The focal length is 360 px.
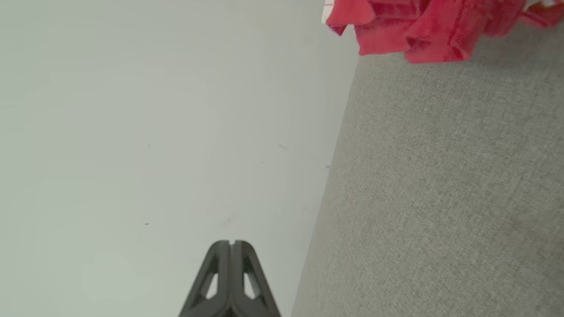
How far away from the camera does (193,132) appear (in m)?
0.368

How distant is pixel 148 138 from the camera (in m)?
0.354

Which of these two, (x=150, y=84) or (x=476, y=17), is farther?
(x=150, y=84)

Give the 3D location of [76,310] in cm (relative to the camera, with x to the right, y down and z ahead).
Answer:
(-24.4, 18.0, 38.8)

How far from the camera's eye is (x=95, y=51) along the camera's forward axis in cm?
34.6

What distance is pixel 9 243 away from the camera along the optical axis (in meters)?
0.357

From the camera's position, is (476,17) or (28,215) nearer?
(476,17)

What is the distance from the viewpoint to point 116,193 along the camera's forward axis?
35.7 cm

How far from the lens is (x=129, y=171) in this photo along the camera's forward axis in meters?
0.355

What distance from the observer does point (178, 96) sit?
0.364 meters

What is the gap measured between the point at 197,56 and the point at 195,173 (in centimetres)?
12.0

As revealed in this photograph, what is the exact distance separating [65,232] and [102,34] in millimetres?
209

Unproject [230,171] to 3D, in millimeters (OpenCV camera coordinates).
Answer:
(-54, 14, 380)

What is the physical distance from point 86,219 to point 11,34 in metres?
0.193

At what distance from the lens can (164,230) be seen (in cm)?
37.3

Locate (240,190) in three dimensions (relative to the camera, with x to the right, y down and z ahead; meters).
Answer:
(-0.043, 0.034, 0.380)

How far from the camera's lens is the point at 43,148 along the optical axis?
1.101 feet

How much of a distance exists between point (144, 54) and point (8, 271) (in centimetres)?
29.4

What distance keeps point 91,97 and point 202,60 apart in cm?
11.7

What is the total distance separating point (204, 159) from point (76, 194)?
138 millimetres
